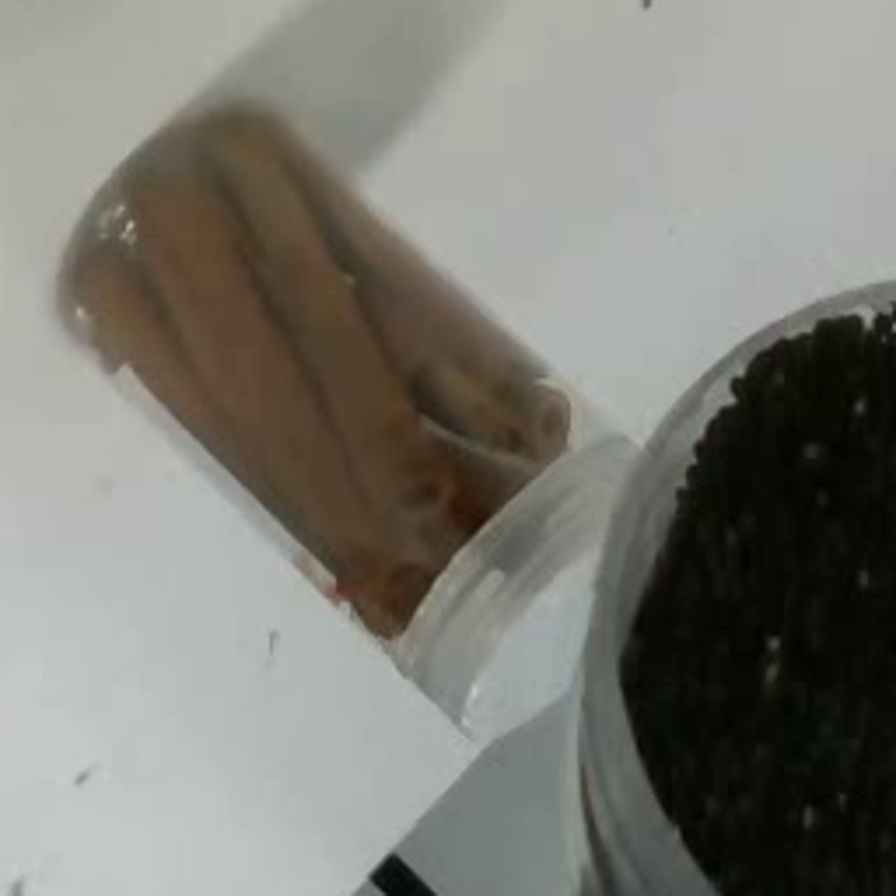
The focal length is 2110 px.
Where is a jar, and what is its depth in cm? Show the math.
Position in the image: (376, 425)
Endpoints: (252, 517), (472, 297)
Size in the image = √((472 − 252)² + (517 − 297)²) = 311 px
Real size ≈ 6.0 cm
Depth = focal length × real size / size in the image = 2110 × 6.0 / 311 = 40.7 cm
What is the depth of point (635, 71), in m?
0.534
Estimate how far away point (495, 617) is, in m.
0.381
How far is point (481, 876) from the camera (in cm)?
120.2
